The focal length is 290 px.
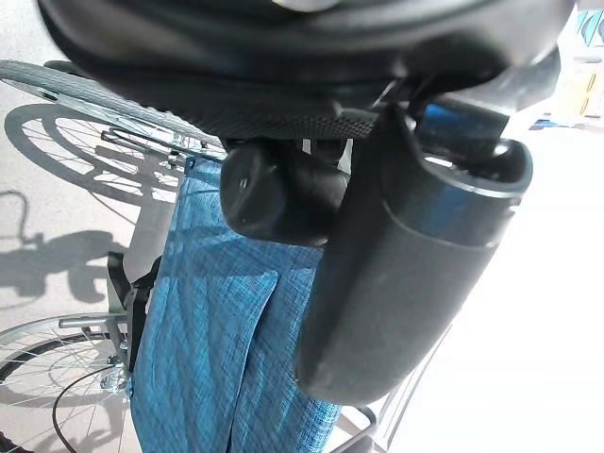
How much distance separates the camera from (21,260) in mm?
619

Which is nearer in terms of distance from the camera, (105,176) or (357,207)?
(357,207)

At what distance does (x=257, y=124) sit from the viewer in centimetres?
6.2

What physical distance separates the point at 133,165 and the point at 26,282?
1.151 ft

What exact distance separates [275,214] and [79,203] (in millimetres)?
768

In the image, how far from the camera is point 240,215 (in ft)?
0.25

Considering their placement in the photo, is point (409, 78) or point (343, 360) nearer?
point (409, 78)

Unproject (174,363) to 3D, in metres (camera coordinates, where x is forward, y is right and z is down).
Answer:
(0.297, -0.147, 0.131)

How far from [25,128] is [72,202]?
16.2 centimetres

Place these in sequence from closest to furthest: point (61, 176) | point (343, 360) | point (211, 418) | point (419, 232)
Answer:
point (419, 232) < point (343, 360) < point (211, 418) < point (61, 176)

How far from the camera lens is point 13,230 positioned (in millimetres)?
601

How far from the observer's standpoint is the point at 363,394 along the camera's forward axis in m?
0.07

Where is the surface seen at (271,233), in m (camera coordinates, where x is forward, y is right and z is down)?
(0.081, -0.013, -0.001)

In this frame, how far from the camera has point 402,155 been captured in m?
0.05

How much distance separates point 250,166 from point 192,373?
0.864ft

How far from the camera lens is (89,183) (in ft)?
2.07

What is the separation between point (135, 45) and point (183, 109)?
1.4cm

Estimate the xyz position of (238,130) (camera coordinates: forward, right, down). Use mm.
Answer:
(67, -18, -25)

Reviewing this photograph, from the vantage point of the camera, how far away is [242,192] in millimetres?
76

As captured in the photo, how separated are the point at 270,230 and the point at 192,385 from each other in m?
0.26

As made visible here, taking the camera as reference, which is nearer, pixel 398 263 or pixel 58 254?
pixel 398 263

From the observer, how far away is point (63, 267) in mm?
666

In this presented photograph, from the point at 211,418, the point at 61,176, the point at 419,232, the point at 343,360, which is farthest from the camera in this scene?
the point at 61,176
